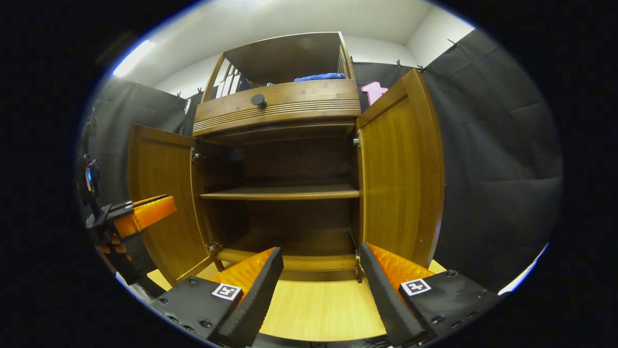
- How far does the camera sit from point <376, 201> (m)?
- approximately 0.321 m
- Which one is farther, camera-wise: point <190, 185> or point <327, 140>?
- point <327, 140>
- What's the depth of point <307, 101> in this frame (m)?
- approximately 0.430 m
